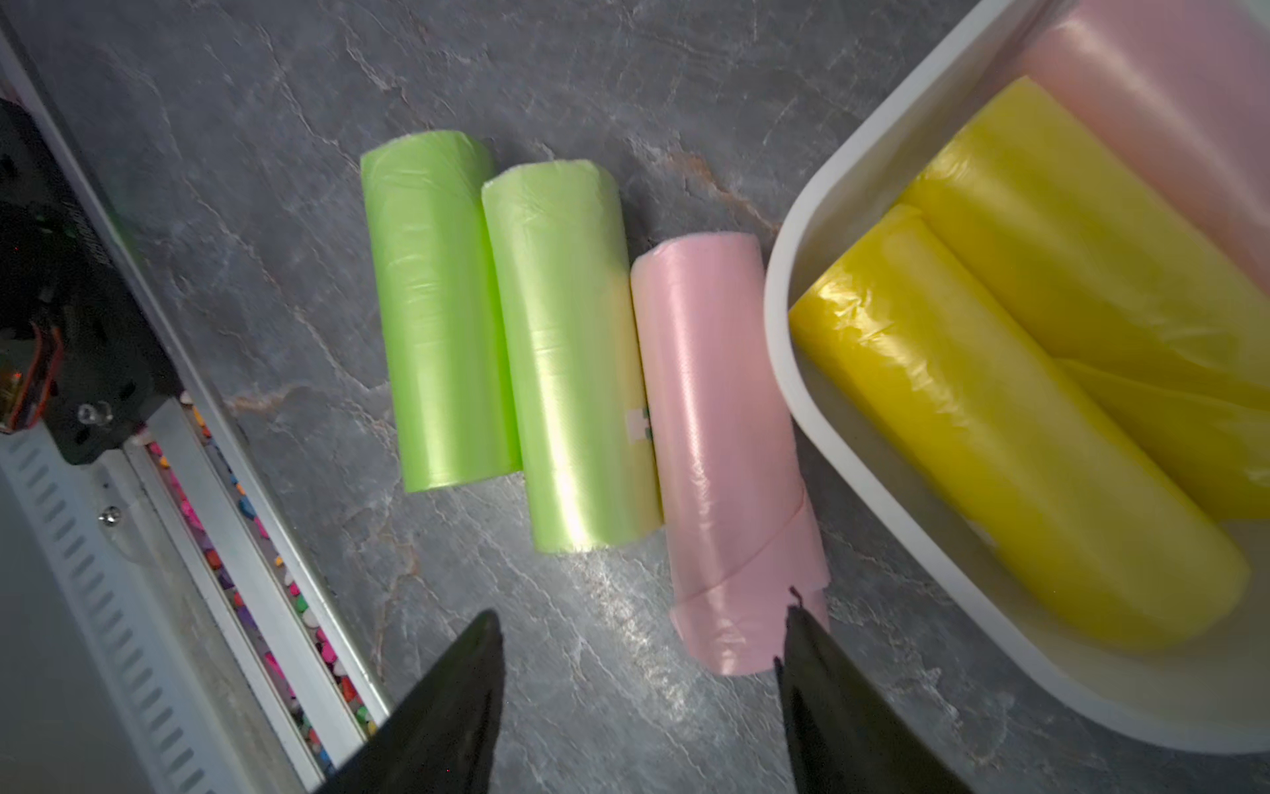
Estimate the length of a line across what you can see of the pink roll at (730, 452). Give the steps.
Physical span ≈ 4.4 cm
Edges: (657, 461), (795, 445)
Span in the image = √((795 - 657)² + (461 - 445)²) = 139 px
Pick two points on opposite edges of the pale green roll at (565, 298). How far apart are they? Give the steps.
Physical span ≈ 12.3 cm
Edges: (545, 163), (603, 546)
Span in the image = √((603 - 545)² + (546 - 163)²) = 387 px
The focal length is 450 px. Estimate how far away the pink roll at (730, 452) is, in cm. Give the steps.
Depth = focal length × physical span / span in the image = 450 × 4.4 / 139 = 14.2 cm
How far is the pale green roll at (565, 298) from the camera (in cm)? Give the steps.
Depth = focal length × physical span / span in the image = 450 × 12.3 / 387 = 14.3 cm
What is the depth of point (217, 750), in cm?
21.9
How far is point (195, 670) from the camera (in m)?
0.223
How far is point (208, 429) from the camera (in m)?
0.231
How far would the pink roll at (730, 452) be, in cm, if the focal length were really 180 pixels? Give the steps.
Depth = focal length × physical span / span in the image = 180 × 4.4 / 139 = 5.7 cm
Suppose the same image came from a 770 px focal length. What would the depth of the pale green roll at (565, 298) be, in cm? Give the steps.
Depth = focal length × physical span / span in the image = 770 × 12.3 / 387 = 24.5 cm
